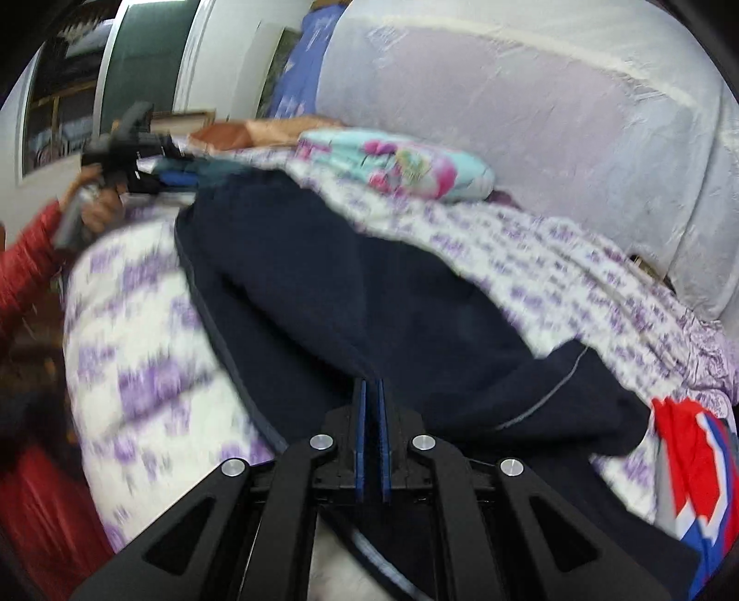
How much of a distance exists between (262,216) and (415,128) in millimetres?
866

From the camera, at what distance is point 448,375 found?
0.520 ft

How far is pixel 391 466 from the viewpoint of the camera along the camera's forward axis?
7.1 cm

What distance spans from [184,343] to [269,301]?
74 millimetres

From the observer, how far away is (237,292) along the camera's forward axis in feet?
0.647

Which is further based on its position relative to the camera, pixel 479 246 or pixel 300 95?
pixel 300 95

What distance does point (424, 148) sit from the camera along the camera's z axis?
0.622 m

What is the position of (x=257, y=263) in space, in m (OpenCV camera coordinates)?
(-0.089, -0.041, 0.210)

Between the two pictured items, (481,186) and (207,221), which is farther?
(481,186)

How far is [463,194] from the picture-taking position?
0.680 meters

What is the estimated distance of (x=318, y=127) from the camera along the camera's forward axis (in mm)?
836

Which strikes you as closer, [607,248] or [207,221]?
[207,221]

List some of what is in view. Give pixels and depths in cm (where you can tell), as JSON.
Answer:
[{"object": "dark navy pants", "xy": [369, 287]}, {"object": "red sleeve", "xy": [27, 273]}, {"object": "purple-flowered bed sheet", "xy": [138, 351], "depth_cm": 15.3}]

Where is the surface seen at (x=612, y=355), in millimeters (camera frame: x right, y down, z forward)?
(371, 60, 319)

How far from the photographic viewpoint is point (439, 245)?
0.434 metres

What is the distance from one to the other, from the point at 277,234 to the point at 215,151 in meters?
0.633

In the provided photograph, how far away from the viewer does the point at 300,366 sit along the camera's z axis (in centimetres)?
15.9

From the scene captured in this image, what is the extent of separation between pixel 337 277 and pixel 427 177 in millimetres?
454
